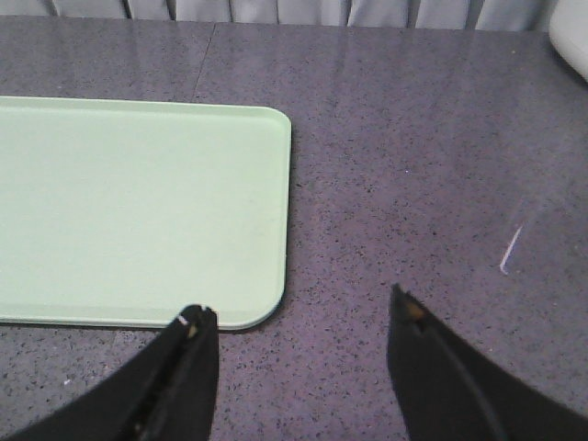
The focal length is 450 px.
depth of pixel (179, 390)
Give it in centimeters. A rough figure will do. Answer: 9 cm
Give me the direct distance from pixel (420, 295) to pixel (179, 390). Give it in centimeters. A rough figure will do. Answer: 27 cm
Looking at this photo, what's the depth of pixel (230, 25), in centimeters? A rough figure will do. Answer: 66 cm
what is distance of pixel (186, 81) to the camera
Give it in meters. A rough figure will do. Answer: 0.54 m
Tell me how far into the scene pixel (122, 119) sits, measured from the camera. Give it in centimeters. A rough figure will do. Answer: 47 cm
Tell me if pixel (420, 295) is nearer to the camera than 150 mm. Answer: no
